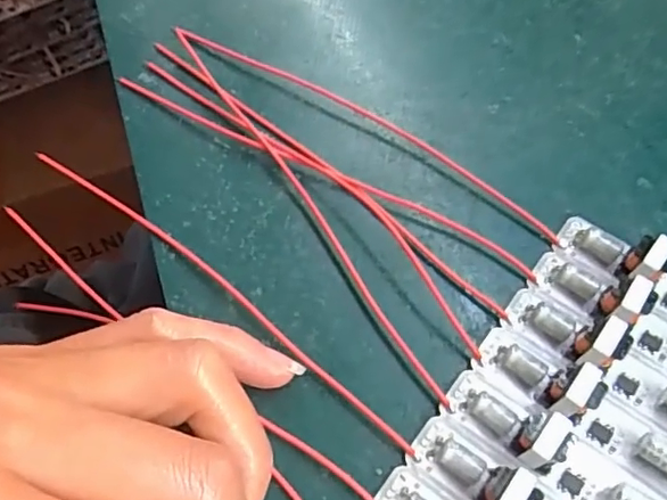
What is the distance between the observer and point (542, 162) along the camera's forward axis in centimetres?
20.5

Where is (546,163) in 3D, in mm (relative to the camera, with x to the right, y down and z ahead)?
(67, -27, 205)

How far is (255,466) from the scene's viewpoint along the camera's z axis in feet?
0.451

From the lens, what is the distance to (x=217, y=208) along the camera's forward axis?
18.7cm

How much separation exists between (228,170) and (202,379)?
3.20 inches

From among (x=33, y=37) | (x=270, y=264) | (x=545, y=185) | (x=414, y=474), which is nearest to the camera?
(x=414, y=474)

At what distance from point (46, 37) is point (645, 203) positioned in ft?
1.758

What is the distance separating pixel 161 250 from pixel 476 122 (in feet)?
0.358

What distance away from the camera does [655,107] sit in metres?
0.217

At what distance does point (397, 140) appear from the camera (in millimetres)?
202

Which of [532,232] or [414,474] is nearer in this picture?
[414,474]

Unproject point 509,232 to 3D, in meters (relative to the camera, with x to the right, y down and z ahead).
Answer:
(0.052, -0.005, 0.192)

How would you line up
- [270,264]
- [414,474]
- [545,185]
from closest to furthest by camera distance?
[414,474] < [270,264] < [545,185]

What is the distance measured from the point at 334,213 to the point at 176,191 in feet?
0.157

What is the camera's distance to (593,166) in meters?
0.204

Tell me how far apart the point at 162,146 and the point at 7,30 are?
44.9 centimetres

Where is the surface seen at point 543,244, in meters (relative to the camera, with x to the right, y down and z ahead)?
(0.061, -0.002, 0.189)

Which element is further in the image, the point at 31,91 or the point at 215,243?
the point at 31,91

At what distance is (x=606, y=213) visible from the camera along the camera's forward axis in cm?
19.5

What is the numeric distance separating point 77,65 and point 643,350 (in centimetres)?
54.8

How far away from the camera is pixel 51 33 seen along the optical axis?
1.842 ft

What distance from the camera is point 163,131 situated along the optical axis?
204 mm

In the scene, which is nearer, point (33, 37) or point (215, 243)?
point (215, 243)
